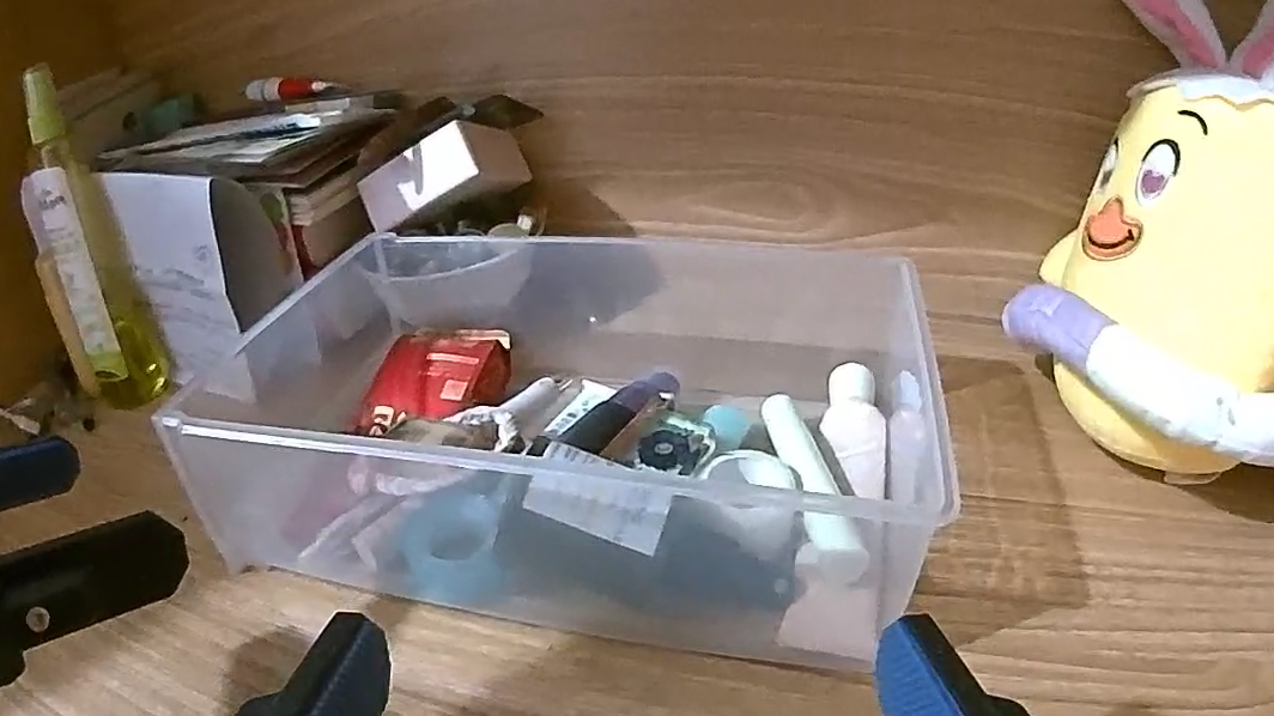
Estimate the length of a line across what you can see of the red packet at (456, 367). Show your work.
Actual size ≈ 7.0 cm
Edges: (366, 391), (509, 354)
Size in pixels = √((509 − 366)² + (391 − 354)²) = 148 px
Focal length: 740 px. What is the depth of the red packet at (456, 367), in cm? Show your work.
Depth = focal length × actual size ÷ size in pixels = 740 × 7.0 ÷ 148 = 35.0 cm
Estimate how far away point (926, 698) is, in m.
0.09
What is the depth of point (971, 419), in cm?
32.1
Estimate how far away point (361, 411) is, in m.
0.33
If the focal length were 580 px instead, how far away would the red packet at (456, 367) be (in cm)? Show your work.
Depth = focal length × actual size ÷ size in pixels = 580 × 7.0 ÷ 148 = 27.4 cm
